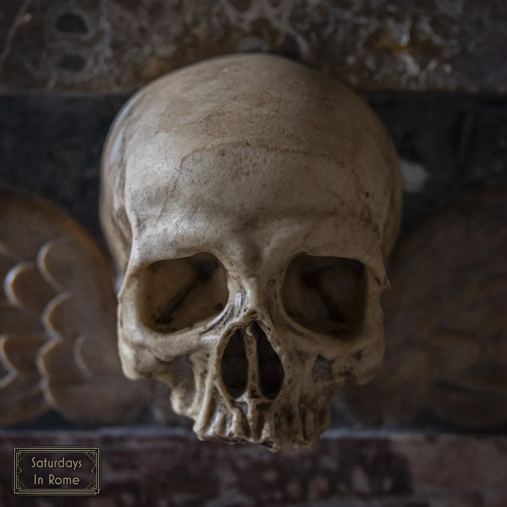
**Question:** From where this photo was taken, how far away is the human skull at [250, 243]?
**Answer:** 35.9 centimetres

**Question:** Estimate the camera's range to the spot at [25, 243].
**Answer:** 47.7 centimetres

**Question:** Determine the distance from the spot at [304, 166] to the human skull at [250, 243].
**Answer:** 4.1 centimetres

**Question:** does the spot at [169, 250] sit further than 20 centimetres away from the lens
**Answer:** Yes

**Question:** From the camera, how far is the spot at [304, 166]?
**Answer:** 35.9 centimetres

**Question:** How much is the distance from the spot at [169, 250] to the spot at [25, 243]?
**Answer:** 14.5 centimetres

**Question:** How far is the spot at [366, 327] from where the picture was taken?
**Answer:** 39.1 centimetres

